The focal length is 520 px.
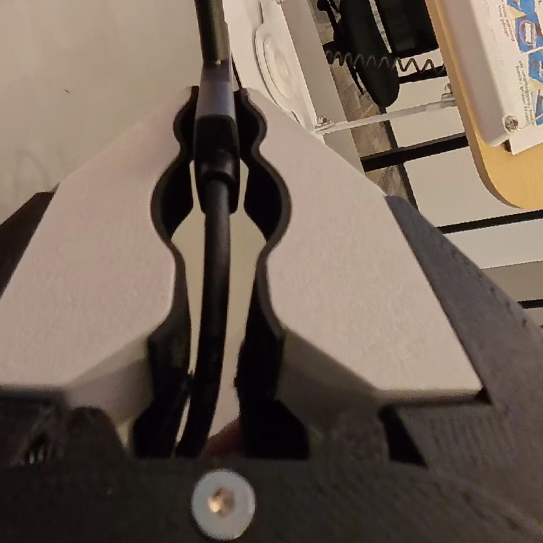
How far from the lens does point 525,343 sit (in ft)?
0.254

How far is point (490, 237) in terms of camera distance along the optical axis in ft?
15.836

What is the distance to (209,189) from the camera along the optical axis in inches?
3.80

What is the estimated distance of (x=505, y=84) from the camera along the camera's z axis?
36.7 cm

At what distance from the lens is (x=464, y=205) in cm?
469.0

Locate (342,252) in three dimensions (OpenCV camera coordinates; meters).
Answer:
(0.011, -0.004, 0.086)

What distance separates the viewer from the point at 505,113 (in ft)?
1.216

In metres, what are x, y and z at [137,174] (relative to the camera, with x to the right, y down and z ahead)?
(-0.025, -0.019, 0.096)

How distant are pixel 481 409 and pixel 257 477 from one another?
29mm

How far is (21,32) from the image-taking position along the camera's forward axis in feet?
0.661

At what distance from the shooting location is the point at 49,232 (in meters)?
0.084

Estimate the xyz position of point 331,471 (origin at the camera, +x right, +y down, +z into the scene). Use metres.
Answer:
(0.005, 0.019, 0.059)

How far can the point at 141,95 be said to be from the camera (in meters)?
0.276
